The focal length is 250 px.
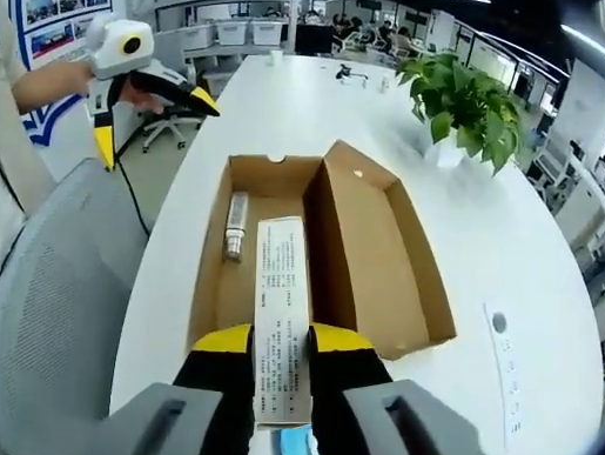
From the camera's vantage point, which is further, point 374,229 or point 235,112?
point 235,112

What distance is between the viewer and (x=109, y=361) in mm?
233

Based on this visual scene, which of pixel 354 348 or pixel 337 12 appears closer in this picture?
pixel 354 348

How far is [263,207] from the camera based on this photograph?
41.8 cm

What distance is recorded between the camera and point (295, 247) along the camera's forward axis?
0.464 ft

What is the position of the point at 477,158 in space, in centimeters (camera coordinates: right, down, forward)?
(61.2, -22.9, 67.5)

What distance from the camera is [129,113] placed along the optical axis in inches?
64.86

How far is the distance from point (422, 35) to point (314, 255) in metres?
6.909

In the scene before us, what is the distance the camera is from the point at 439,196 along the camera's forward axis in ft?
1.641

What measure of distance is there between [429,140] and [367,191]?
0.328m

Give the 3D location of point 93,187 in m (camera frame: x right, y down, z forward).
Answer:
(-0.299, -0.055, 0.258)

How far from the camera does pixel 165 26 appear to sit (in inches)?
76.10

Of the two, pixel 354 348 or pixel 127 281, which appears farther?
pixel 127 281

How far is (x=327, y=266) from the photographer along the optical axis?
32.1cm

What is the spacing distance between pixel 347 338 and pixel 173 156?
202.6cm

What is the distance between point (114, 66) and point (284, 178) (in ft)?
1.018

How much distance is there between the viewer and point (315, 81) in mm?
936

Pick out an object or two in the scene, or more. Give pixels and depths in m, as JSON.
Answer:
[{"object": "white packet", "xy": [282, 318], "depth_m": 0.118}]
